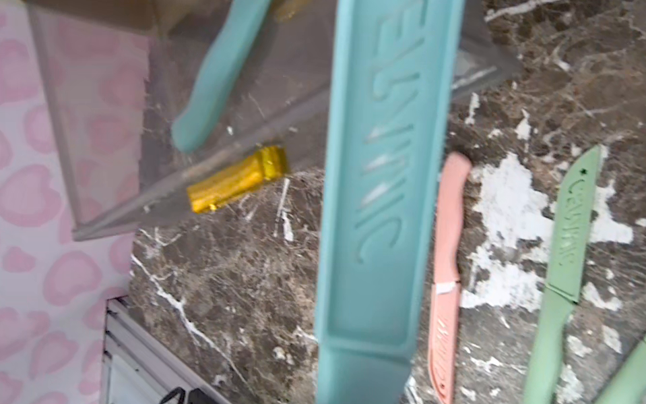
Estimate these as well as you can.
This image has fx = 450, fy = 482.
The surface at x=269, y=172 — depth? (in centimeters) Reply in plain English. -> From the viewpoint of this photo, the surface at x=269, y=172 is 14.5 centimeters away.
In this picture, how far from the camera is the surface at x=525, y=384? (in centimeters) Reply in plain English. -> Relative to the camera, the surface at x=525, y=384 sits at a depth of 29.2 centimeters.
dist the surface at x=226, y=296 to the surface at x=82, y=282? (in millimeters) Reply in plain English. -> The distance of the surface at x=226, y=296 from the surface at x=82, y=282 is about 269 millimeters.
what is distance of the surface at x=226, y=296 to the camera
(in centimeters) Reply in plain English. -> The range from the camera to the surface at x=226, y=296 is 49.7 centimeters.
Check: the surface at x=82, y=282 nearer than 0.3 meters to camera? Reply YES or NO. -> NO.
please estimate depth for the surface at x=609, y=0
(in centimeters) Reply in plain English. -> The range from the camera to the surface at x=609, y=0 is 24.9 centimeters.
